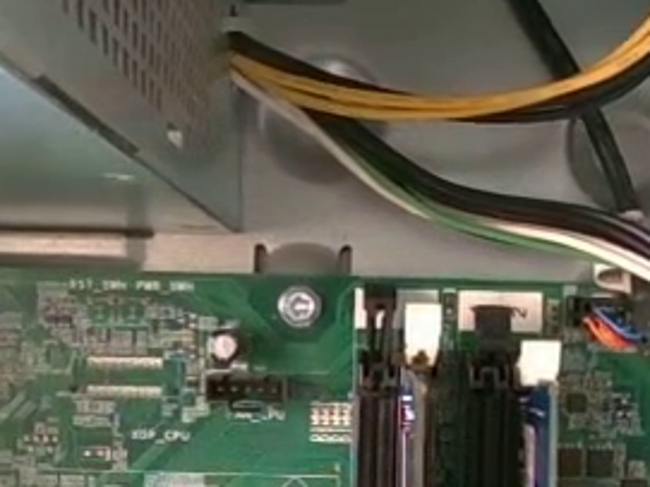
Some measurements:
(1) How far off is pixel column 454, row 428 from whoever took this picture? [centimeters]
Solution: The camera is 17.4 centimeters from pixel column 454, row 428.
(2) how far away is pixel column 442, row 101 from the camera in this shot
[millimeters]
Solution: 165 millimeters or so.
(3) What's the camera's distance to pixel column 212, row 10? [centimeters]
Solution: 16.1 centimeters or so.
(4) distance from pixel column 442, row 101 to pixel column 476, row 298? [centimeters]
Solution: Roughly 4.1 centimeters in a straight line.
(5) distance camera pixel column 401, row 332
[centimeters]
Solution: It's 17.8 centimeters away.
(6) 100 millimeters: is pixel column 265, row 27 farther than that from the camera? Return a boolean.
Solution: true
